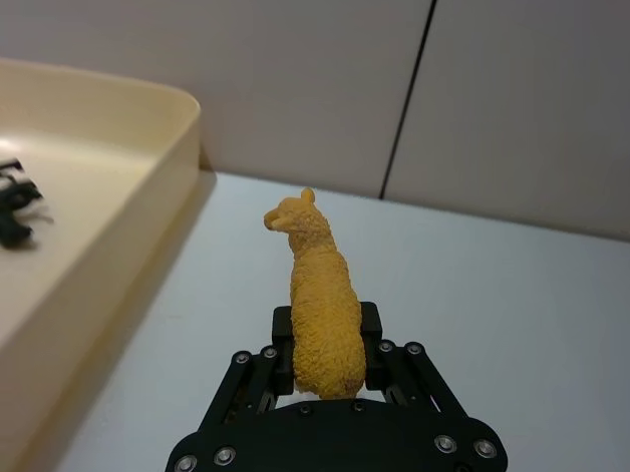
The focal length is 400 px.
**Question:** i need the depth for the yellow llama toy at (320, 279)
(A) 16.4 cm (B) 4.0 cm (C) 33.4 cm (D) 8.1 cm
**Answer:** (A)

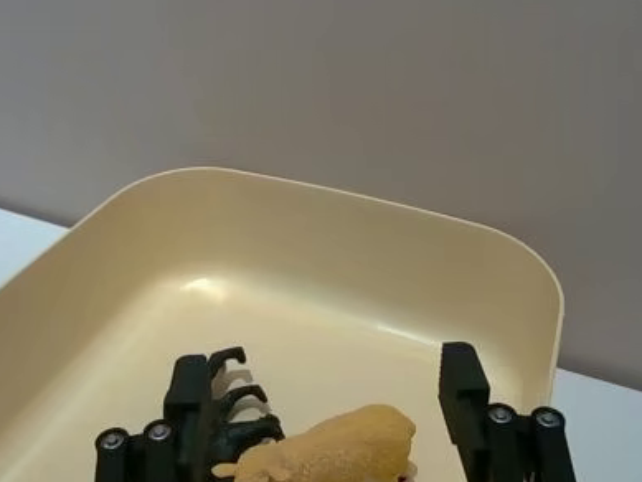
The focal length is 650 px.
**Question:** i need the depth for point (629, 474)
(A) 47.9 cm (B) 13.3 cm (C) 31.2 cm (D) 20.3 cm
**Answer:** (C)

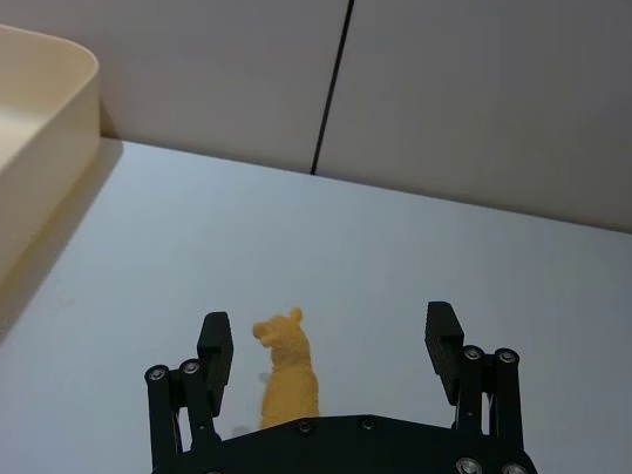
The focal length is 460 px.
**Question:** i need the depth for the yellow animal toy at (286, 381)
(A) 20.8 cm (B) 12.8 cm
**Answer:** (A)

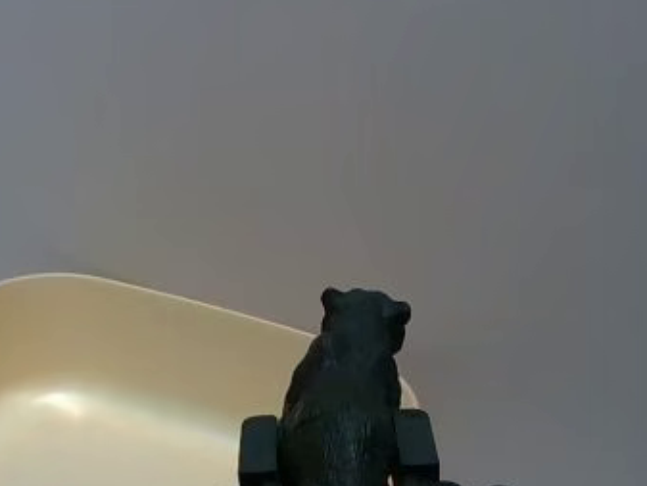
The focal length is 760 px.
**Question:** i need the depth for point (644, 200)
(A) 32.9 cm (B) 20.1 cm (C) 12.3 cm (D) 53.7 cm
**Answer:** (A)

